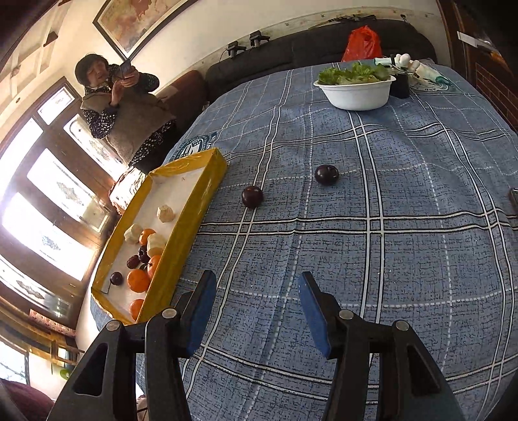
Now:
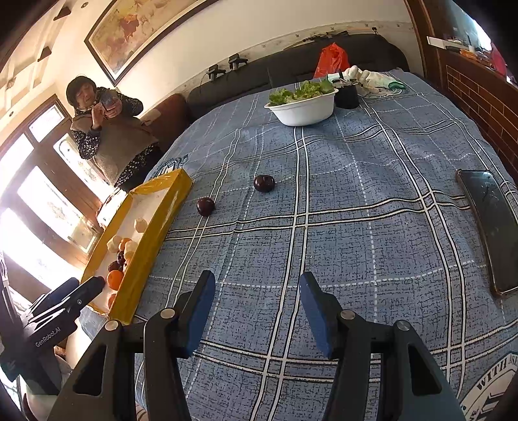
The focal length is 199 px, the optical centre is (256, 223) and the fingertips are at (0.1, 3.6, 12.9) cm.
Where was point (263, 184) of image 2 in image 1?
[328, 176]
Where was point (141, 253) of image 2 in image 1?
[172, 250]
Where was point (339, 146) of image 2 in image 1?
[405, 141]
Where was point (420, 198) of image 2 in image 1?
[485, 214]
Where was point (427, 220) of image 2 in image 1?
[490, 238]
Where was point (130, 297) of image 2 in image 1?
[159, 305]
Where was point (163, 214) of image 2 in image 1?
[196, 202]
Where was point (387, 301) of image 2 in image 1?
[458, 322]
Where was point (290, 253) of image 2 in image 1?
[367, 265]
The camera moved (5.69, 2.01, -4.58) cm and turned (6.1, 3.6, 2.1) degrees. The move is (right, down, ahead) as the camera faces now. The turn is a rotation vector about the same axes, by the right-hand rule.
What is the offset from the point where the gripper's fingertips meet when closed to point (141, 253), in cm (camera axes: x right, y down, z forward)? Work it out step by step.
Match in image 1: (172, 250)
Lens distortion: large, but it has little effect on this depth
Without the rotation = (172, 250) rotated by (-6.1, -3.6, -2.1) degrees = (156, 277)
Shift in y = 277 − 253 = 24 px
Pixels from centre = 277 − 223 = 54 px
Depth = (focal length × move down − pixels from centre × move ahead) / shift = (199 × 2.01 − 54 × (-4.58)) / 24 = (399.99 − (-247.32)) / 24 = 647.31 / 24 = 27.0 cm
Right of the camera ≈ -17.8 cm
Down from the camera ≈ 4.6 cm
Offset = (right, down, depth) − fingertips = (-17.8, 4.6, 27.0) − (0.1, 3.6, 12.9) = (-17.9, 1.0, 14.1) cm
Between the fingers? no
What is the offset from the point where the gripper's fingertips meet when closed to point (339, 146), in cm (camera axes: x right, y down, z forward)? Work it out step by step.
Match in image 1: (405, 141)
Lens distortion: too large to triangulate
Depth by eye ≈ 25.8 cm
Right of the camera ≈ 12.2 cm
Down from the camera ≈ -11.3 cm
Offset = (right, down, depth) − fingertips = (12.2, -11.3, 25.8) − (0.1, 3.6, 12.9) = (12.1, -14.9, 12.9) cm
Between the fingers? no
